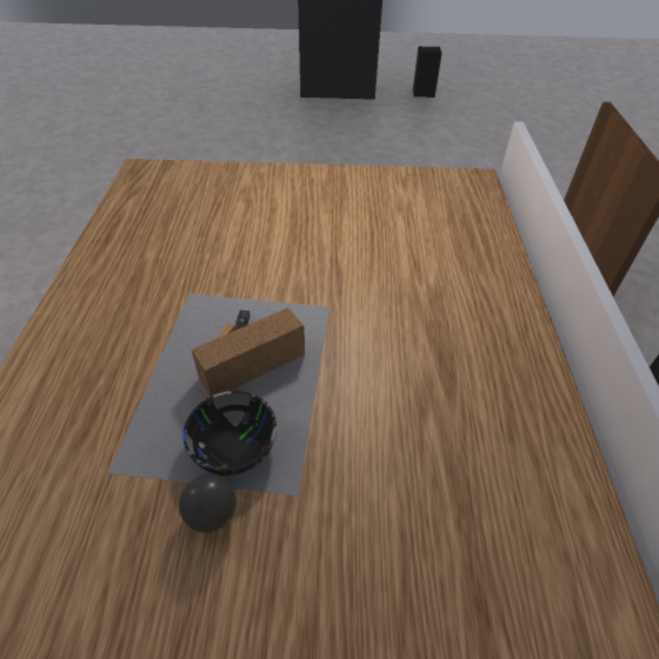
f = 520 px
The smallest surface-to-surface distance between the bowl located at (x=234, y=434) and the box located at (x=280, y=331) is 2.5 cm.
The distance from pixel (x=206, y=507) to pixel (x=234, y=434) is 14.3 cm.
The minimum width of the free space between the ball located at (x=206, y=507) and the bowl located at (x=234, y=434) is 0.5 cm.
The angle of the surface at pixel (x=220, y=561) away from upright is 90°.
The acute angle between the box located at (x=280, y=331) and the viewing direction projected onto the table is 56°.
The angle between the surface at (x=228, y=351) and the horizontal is 1°.
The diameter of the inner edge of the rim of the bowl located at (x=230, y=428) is 11.3 cm.
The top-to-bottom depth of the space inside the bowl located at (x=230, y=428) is 3.9 cm.
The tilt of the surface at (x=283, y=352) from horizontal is 90°.
